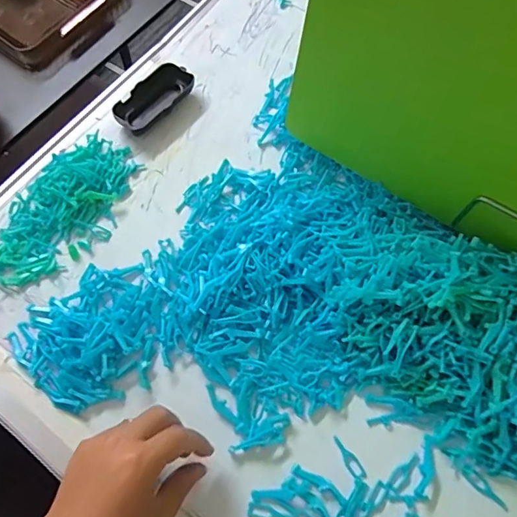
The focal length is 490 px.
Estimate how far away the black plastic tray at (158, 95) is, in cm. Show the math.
Edges: (122, 125), (185, 68)
Actual size: about 10.8 cm
Size in the image = sqrt((185 - 122)^2 + (125 - 68)^2) = 85 px
Depth = focal length * actual size / size in the image = 490 * 10.8 / 85 = 62.3 cm
